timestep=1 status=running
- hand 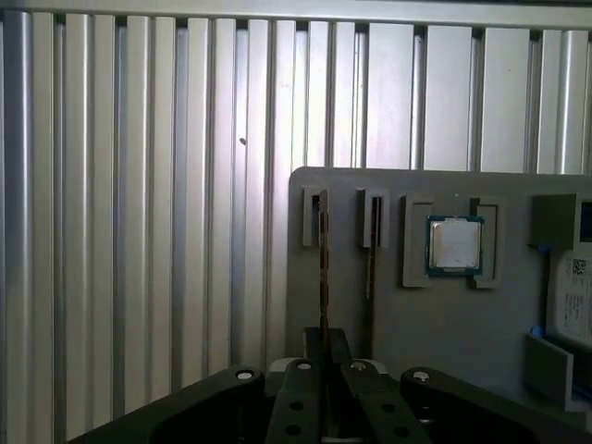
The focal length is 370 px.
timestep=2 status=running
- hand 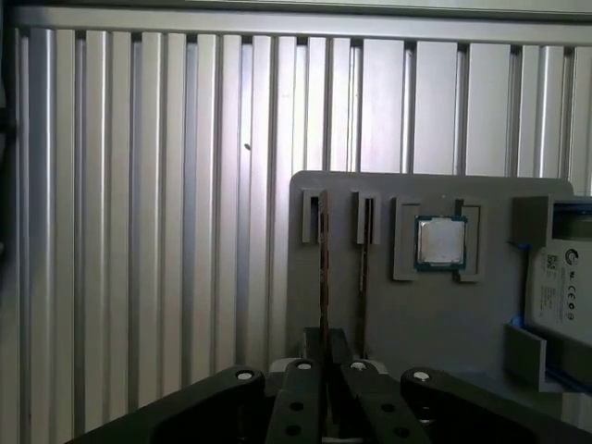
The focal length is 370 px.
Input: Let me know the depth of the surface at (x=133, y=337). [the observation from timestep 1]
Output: That's 245 millimetres.
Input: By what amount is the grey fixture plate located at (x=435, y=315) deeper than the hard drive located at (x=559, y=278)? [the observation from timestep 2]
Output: Depth difference is 36 millimetres.
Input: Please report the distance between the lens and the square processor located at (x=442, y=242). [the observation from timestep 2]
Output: 250 millimetres.
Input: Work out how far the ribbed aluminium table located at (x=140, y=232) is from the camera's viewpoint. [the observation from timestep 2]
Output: Depth: 265 millimetres.
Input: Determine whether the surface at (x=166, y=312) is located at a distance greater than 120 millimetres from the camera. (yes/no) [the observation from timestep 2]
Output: yes
